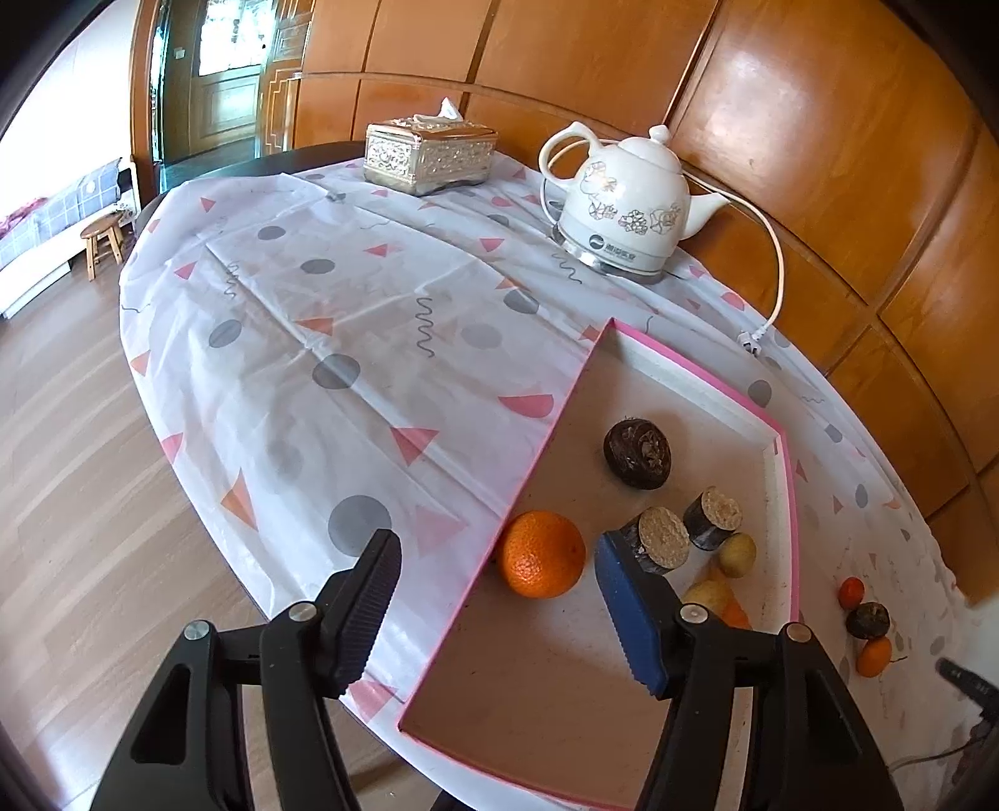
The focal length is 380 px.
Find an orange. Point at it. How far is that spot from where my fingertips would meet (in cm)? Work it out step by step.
Where the fingertips would meet: pixel (495, 533), depth ≈ 13.1 cm
Orange: pixel (542, 550), depth ≈ 14.3 cm
Ahead = object depth − fingertip depth = 14.3 − 13.1 = 1.2 cm
Right of the fingertips ≈ 1.8 cm
Down from the fingertips ≈ 1.1 cm
Straight-line distance = √(ahead² + right² + down²) = √(1.2² + 1.8² + 1.1²) = 2.4 cm
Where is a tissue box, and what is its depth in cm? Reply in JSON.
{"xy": [418, 156], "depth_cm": 38.1}
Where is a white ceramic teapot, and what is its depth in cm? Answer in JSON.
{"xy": [629, 209], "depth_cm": 34.1}
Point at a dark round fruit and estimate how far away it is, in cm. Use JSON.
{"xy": [636, 448], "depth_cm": 20.6}
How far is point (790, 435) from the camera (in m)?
0.316
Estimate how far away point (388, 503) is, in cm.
17.6
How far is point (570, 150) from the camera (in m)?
0.459
